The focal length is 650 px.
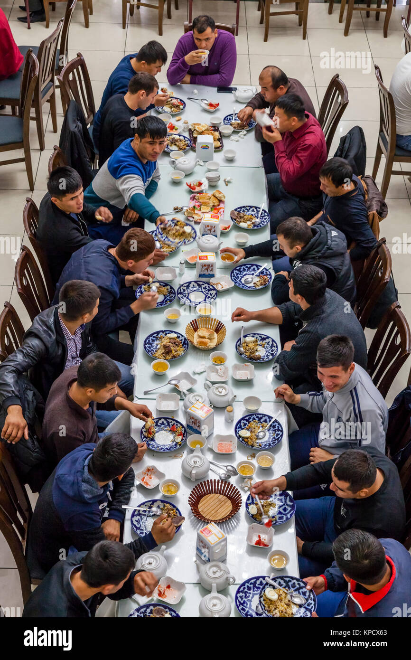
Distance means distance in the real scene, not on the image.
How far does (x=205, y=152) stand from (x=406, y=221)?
2.07 meters

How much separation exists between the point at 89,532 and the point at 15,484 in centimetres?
48

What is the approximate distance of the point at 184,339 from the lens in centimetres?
372

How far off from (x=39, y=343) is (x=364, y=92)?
5429mm

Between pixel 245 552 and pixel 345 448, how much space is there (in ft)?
2.56

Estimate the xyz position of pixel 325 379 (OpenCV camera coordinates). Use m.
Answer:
(0.61, 0.25, 3.27)

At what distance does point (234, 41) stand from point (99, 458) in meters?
4.33

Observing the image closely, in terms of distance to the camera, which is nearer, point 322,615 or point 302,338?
point 322,615

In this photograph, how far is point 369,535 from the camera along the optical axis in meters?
2.59

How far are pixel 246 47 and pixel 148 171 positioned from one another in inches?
156

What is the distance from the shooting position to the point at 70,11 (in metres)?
6.01

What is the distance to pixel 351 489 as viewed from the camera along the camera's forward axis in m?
2.82

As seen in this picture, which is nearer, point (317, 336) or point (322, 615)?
point (322, 615)

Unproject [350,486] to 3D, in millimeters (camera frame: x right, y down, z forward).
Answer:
(627, 680, 2818)

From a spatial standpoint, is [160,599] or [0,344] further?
[0,344]

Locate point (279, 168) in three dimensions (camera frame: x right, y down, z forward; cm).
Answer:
(56, -122, 489)

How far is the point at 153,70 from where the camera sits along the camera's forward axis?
17.4 ft

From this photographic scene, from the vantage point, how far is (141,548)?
282 cm

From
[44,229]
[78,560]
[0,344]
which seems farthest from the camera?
[44,229]

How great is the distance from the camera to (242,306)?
3959 millimetres

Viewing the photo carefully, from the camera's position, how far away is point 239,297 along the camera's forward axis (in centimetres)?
403

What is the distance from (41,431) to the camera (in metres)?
3.41

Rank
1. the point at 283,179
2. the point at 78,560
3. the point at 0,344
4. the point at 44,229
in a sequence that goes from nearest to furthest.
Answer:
the point at 78,560 → the point at 0,344 → the point at 44,229 → the point at 283,179
